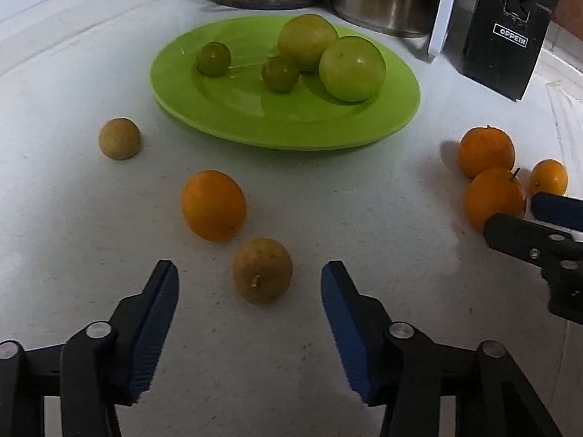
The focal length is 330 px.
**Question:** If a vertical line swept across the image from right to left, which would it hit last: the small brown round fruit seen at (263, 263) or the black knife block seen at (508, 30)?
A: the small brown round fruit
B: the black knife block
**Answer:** A

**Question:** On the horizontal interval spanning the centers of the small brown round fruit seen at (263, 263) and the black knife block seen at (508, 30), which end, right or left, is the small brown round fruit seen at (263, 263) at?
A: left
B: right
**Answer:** A

